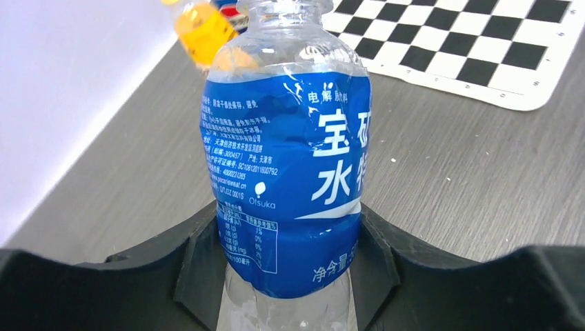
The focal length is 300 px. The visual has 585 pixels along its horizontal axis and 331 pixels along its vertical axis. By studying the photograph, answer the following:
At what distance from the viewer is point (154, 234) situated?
1.397 ft

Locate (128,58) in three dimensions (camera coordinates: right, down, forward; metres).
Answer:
(-0.323, -0.213, 0.582)

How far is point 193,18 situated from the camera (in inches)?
11.46

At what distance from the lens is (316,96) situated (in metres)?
0.080

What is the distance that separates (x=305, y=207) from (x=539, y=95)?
37.1 cm

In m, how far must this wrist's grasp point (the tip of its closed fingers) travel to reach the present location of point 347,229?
0.057

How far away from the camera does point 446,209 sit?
310 mm

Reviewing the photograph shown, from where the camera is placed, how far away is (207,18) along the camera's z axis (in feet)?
0.972

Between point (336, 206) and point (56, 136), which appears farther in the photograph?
point (56, 136)

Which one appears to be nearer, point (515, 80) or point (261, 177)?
point (261, 177)

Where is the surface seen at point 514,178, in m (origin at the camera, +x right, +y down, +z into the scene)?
(0.227, 0.012, 0.301)

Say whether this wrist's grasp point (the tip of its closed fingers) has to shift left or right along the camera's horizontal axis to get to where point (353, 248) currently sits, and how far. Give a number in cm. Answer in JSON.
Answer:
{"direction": "right", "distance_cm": 2.5}

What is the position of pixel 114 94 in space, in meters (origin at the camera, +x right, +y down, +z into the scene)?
(-0.355, -0.143, 0.588)

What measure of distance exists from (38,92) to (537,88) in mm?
724

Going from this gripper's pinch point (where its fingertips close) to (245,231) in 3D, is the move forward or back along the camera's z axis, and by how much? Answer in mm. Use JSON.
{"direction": "back", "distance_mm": 55}

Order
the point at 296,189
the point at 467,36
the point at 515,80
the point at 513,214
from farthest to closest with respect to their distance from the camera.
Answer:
the point at 467,36 → the point at 515,80 → the point at 513,214 → the point at 296,189

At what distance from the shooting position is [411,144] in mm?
353

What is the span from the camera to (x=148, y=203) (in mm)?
454

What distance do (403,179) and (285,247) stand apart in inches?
11.04

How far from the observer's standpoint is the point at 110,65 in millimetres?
564

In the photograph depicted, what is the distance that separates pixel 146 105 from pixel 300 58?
559 millimetres

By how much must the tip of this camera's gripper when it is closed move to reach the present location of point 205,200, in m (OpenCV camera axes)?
(-0.120, 0.030, 0.271)

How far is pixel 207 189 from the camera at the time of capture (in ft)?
1.404

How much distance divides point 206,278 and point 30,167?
2.031ft

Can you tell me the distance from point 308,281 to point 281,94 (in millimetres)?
58

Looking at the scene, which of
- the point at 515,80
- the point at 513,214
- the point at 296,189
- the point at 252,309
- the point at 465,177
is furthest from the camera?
the point at 515,80
